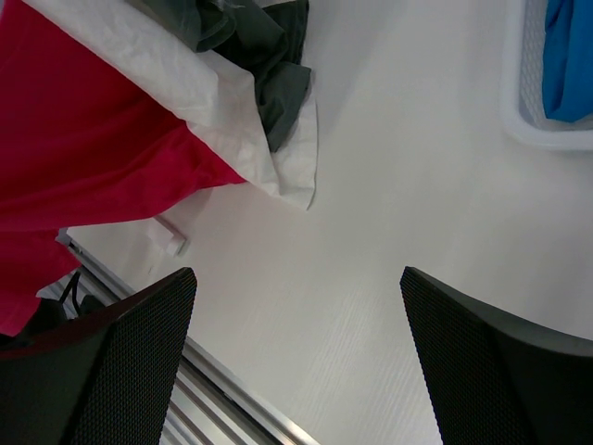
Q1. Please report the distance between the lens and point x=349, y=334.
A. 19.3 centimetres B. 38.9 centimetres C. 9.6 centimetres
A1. B

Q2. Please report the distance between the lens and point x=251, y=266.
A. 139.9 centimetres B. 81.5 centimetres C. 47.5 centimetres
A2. C

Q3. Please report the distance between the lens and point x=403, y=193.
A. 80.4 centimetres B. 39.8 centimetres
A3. B

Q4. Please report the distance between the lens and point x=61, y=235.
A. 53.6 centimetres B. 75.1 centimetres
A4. B

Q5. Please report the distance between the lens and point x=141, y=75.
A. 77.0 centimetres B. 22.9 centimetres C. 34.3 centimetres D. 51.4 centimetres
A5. C

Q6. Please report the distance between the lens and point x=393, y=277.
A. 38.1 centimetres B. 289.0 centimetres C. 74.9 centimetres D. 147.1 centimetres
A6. A

